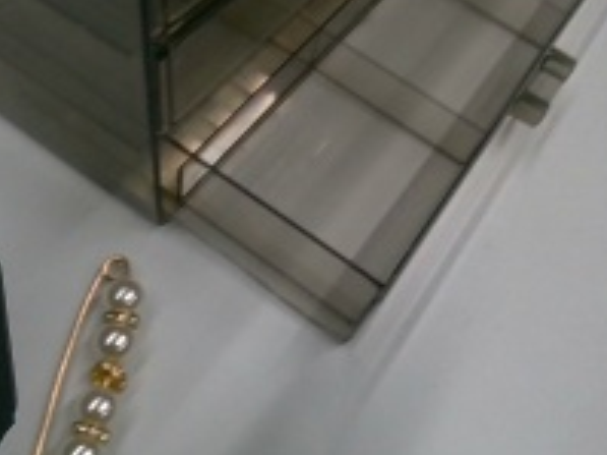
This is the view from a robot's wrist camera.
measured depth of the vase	not in this picture
